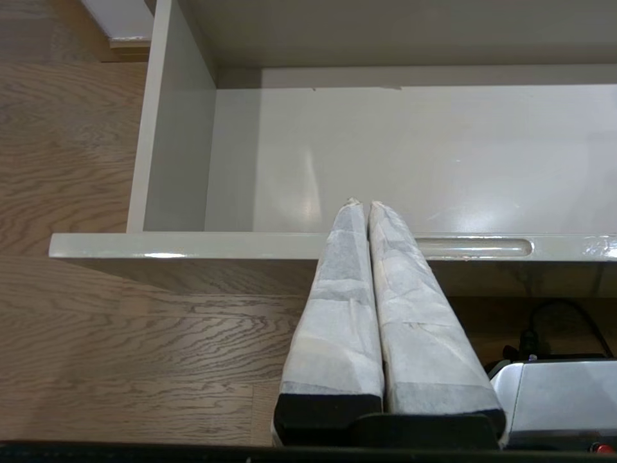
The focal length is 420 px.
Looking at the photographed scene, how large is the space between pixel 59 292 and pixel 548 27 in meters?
1.020

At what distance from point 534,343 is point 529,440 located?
28.8 cm

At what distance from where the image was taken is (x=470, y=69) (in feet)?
1.832

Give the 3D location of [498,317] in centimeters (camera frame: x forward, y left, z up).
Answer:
(83.6, -39.1, -17.7)

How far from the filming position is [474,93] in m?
0.549

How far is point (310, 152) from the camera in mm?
548

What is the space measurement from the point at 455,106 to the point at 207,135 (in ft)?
1.072

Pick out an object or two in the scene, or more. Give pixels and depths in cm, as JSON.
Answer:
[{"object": "slot handle", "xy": [472, 246], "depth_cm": 29.2}]

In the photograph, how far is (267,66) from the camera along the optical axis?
23.10 inches

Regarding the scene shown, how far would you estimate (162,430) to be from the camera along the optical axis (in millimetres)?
841

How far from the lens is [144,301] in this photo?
0.913 m

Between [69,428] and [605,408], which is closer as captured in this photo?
[605,408]

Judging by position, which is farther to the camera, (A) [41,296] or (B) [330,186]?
(A) [41,296]

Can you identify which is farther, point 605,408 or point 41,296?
point 41,296

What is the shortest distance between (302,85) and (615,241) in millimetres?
426

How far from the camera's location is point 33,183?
1015 millimetres

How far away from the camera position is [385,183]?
526 millimetres

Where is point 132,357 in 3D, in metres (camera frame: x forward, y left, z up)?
(0.883, 0.368, -0.264)
